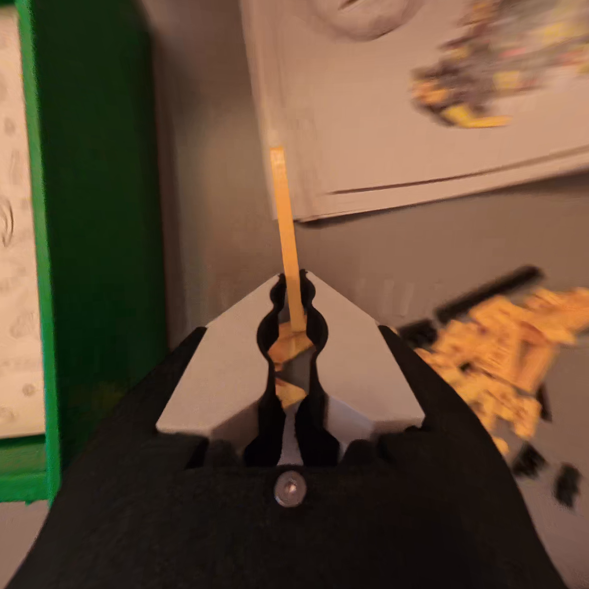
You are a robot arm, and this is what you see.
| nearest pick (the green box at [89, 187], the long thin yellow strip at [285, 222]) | the green box |
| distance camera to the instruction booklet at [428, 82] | 0.179 metres |
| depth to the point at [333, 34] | 0.181 metres |
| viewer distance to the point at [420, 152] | 0.180 metres |
